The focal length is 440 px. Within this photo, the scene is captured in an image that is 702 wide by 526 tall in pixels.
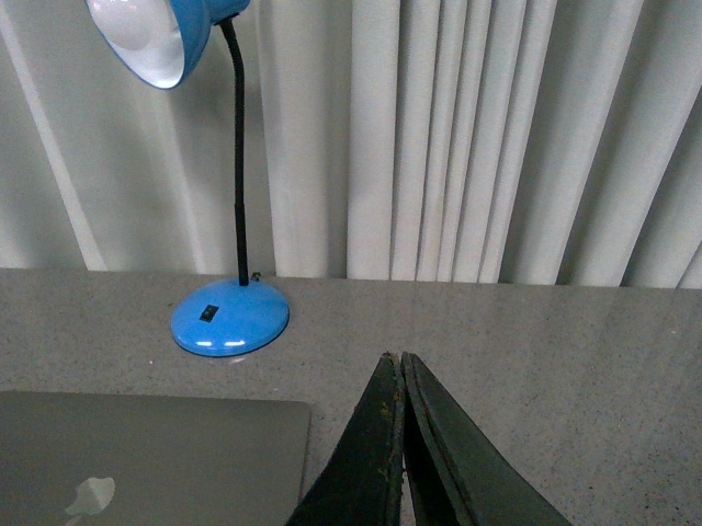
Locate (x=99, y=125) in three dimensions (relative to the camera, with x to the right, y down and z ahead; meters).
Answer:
(-0.314, -0.178, 0.539)

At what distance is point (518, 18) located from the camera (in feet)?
1.38

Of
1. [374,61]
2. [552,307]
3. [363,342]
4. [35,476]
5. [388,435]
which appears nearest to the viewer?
[388,435]

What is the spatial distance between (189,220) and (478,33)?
1.345 ft

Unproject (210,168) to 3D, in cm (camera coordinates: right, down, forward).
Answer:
(-17.8, -12.6, 54.8)

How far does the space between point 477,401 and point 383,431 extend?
387 mm

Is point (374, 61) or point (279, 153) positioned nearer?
point (374, 61)

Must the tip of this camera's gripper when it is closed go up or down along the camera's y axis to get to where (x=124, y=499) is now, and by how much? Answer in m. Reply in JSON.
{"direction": "down", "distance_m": 0.153}

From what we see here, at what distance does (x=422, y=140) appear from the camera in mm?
497

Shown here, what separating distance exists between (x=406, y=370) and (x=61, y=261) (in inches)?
28.60

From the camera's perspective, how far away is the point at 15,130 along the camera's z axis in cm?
54.6

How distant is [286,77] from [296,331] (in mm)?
285

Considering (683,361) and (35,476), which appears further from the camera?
(683,361)

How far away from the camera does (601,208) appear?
1.855ft

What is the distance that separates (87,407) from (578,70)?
0.61 meters

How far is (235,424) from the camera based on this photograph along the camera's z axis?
0.39m

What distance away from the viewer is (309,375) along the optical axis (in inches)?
17.85

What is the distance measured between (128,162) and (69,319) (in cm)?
21.6

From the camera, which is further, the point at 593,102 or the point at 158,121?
the point at 158,121

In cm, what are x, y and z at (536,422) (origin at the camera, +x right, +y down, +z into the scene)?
(17.2, 14.4, 40.4)

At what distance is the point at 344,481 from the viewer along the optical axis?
0.06 m

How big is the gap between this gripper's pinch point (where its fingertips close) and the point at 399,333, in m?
0.42

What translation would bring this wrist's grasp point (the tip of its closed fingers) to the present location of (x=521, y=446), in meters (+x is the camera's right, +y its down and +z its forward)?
(0.141, 0.134, 0.281)

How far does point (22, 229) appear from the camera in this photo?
0.62 m

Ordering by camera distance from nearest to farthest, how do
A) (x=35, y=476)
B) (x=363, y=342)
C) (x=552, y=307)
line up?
(x=35, y=476), (x=363, y=342), (x=552, y=307)

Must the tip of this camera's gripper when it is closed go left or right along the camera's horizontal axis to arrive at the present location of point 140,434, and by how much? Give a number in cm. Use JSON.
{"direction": "left", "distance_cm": 19.2}

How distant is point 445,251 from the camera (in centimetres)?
59.0
